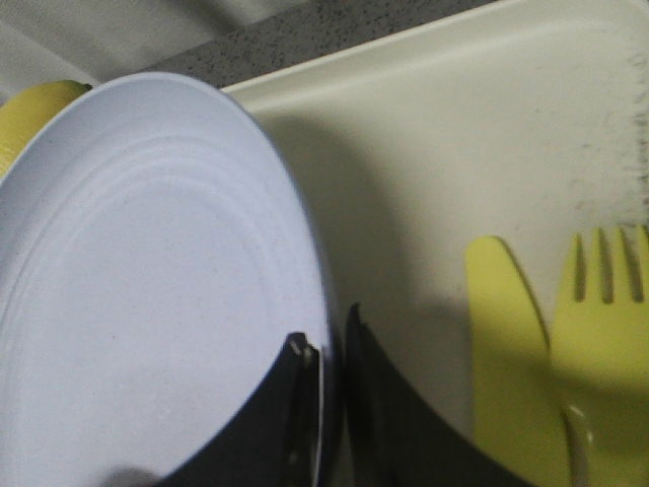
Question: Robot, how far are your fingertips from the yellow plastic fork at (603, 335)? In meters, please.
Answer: 0.063 meters

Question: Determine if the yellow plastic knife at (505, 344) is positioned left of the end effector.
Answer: No

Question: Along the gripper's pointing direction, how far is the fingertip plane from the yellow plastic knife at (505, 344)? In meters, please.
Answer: 0.015 meters

